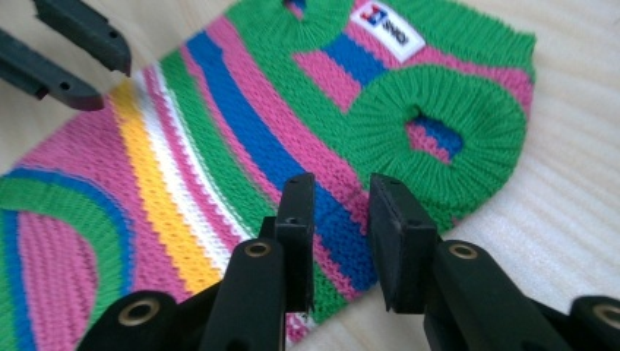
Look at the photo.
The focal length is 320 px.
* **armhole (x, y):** 439,135
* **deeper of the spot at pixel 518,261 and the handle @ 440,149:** not found
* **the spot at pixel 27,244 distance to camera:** 0.160 m
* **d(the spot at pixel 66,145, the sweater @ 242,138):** 0.104 m
